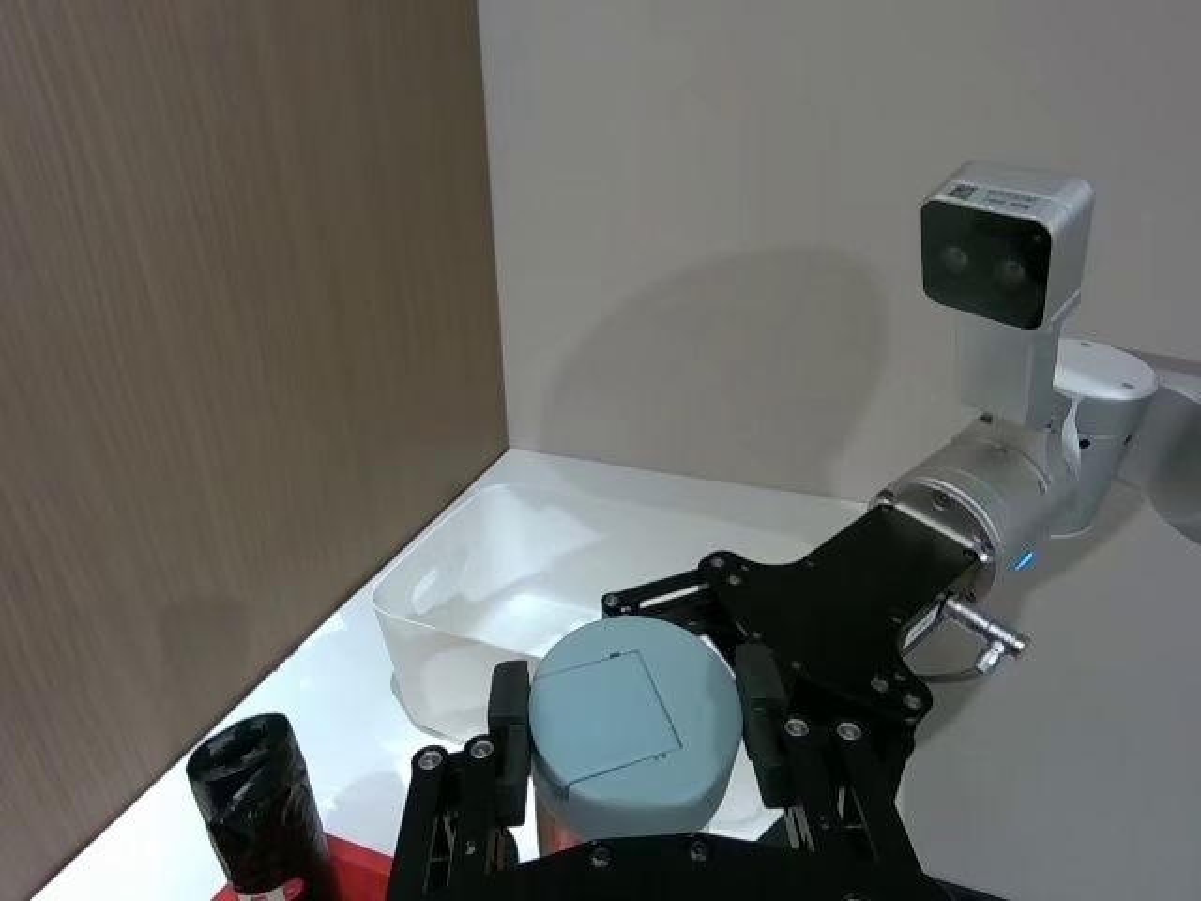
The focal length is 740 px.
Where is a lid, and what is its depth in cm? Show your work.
Position in the image: (635, 714)
Edges: (532, 732), (740, 718)
Size in the image = √((740 - 532)² + (732 - 718)²) = 208 px
Physical size ≈ 4.7 cm
Distance = focal length · physical size / size in the image = 740 · 4.7 / 208 = 16.7 cm
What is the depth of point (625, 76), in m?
0.74
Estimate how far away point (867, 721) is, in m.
0.22
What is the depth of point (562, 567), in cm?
67.7
